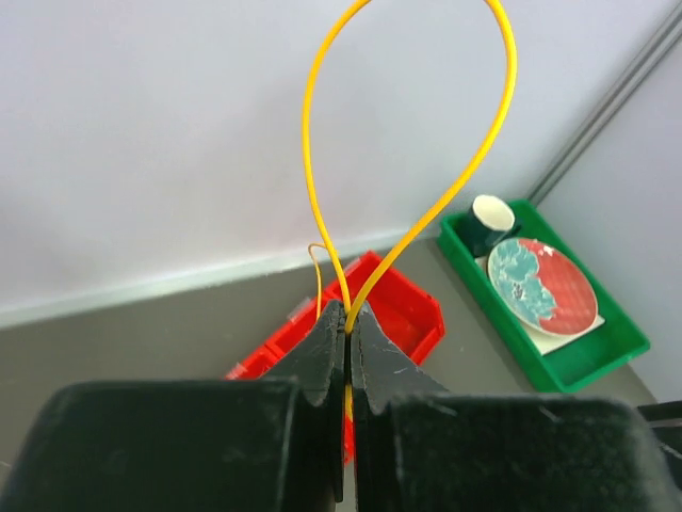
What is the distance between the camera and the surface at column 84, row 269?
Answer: ~22.6 inches
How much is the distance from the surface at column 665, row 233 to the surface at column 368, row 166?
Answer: ~21.4 inches
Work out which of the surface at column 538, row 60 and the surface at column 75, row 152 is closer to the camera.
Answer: the surface at column 75, row 152
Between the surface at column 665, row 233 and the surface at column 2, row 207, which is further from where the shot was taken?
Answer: the surface at column 665, row 233
